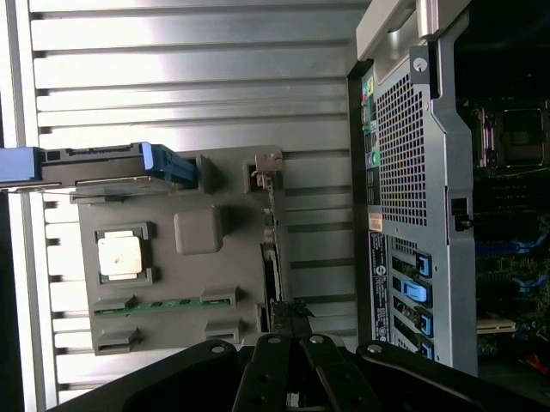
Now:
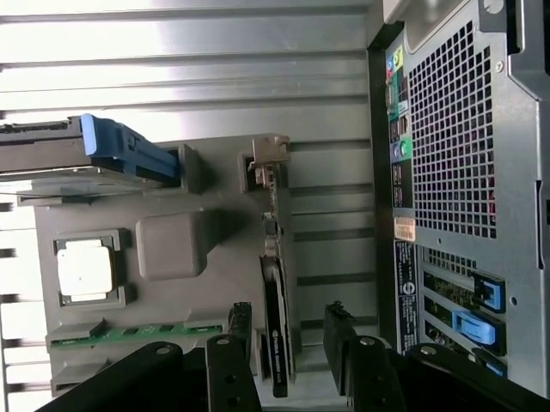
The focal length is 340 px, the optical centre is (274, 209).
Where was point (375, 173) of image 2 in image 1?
[353, 177]
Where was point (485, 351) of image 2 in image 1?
[421, 307]
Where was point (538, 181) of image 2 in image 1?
[445, 186]
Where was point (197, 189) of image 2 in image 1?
[209, 190]
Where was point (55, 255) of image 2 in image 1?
[96, 243]
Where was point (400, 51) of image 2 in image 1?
[371, 81]
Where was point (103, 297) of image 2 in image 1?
[134, 277]
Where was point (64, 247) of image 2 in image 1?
[103, 237]
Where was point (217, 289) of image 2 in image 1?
[226, 271]
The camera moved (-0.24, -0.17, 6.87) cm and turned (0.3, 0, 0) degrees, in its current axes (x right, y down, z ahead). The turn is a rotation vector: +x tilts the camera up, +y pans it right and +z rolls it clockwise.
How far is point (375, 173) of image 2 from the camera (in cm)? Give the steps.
Same point in image 1: (353, 177)
Lens distortion: small
With the camera's turn undone = (353, 177) rotated by (-0.3, 0, 0) degrees = (353, 179)
Shift in x = 353 - 375 = -22 px
Pixels from centre = 353 - 274 = 79 px
Depth = (focal length · move right - pixels from centre · move ahead) / shift = (340 · (-0.24) - 79 · 6.87) / (-22) = (-81.6 - 542.73) / (-22) = -624.33 / (-22) = 28.4 cm
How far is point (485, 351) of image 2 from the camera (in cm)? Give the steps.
Same point in image 1: (421, 307)
Lens distortion: small
With the camera's turn undone = (421, 307) rotated by (-0.3, 0, 0) degrees = (421, 309)
Shift in x = 421 - 485 = -64 px
Pixels from centre = 421 - 274 = 147 px
Depth = (focal length · move right - pixels from centre · move ahead) / shift = (340 · (-0.24) - 147 · 6.87) / (-64) = (-81.6 - 1009.89) / (-64) = -1091.49 / (-64) = 17.1 cm
